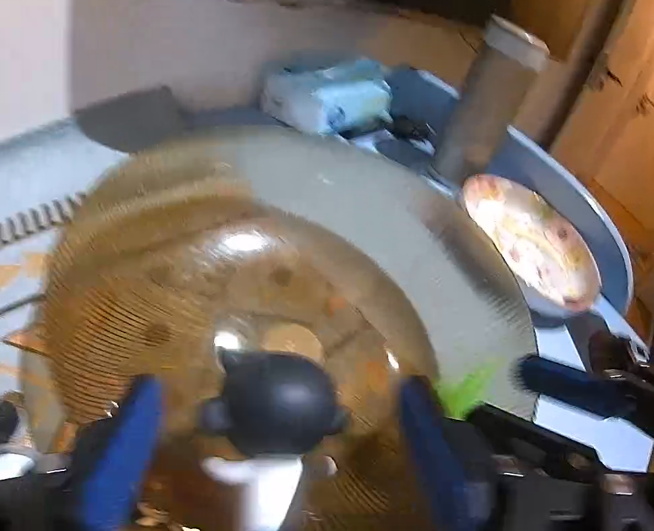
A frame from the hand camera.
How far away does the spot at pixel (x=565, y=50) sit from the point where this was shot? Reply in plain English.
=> Approximately 80.0 centimetres.
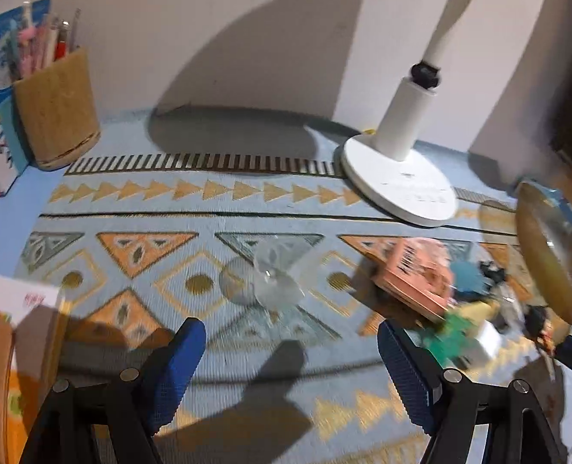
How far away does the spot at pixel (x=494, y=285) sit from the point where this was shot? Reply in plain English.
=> Approximately 18.3 centimetres.
